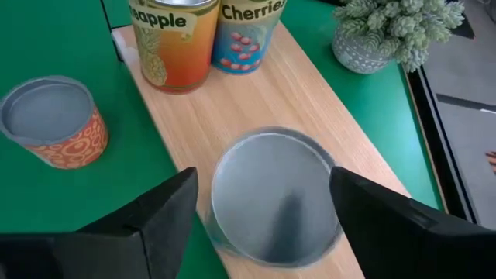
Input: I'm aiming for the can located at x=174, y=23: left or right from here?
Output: Left.
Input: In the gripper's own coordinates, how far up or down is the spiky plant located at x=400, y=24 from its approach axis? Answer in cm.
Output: Up 7.7 cm.
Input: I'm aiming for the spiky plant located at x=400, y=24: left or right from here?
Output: Right.
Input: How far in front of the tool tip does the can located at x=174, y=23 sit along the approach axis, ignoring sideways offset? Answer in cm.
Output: About 9.1 cm.
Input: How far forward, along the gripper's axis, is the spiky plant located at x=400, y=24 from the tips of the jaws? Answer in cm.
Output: About 20.8 cm.
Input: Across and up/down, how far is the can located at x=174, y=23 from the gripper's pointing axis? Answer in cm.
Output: Left 5.9 cm and up 6.9 cm.
